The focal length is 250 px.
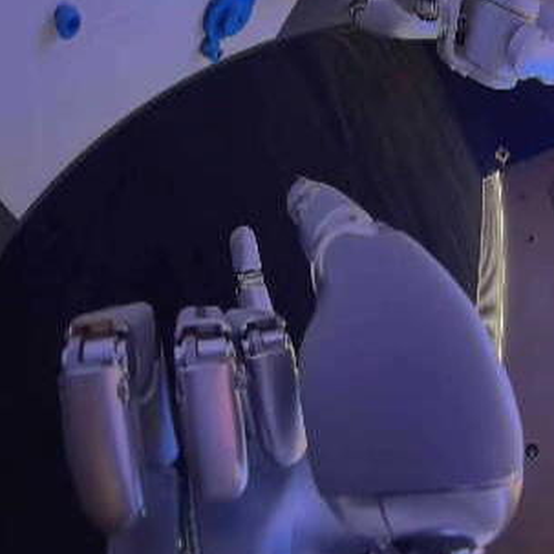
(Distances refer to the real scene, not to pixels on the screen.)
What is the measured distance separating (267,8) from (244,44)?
53mm

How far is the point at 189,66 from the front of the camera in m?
0.237

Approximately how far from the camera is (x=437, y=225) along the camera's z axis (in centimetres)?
119.9

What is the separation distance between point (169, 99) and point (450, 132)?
206.3 centimetres

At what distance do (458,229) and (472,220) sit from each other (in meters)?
0.491

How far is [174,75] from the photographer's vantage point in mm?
231

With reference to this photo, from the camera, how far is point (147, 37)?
0.156m

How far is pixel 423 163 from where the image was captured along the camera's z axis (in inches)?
44.87

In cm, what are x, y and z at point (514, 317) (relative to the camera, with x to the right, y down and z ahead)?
(171.3, 23.5, 124.5)

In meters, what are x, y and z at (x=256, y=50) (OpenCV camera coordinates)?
(-0.040, -0.275, 0.319)

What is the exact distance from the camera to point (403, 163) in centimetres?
101.1

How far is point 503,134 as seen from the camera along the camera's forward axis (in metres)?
1.621

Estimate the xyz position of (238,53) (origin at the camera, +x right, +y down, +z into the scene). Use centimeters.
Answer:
(-6.1, -24.7, 29.2)

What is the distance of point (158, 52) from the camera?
0.181 meters

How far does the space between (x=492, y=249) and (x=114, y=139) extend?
8.361 ft

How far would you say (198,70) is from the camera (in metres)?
0.256
